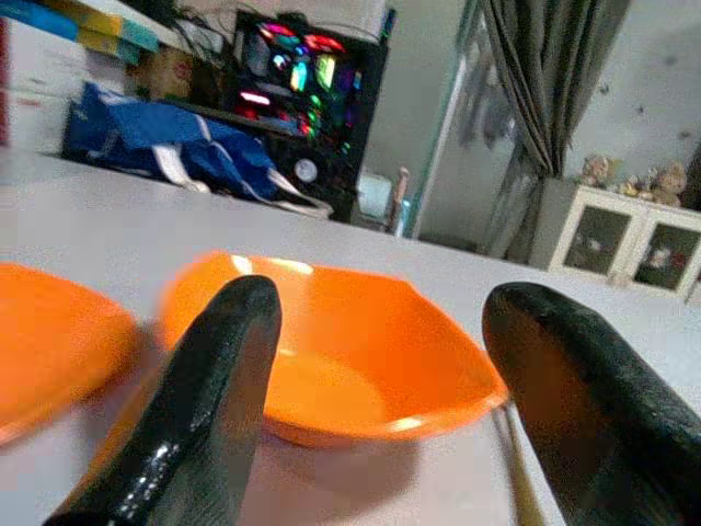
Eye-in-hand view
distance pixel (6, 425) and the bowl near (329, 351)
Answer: 17.5 cm.
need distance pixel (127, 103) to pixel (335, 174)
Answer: 45.8 cm.
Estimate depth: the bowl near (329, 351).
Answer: 30.0 cm.
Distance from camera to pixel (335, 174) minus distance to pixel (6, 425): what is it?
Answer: 88.0 cm.
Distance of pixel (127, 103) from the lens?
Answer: 81.4 cm.
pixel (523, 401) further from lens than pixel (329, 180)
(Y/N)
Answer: N.
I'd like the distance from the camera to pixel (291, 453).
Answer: 21.6 cm.
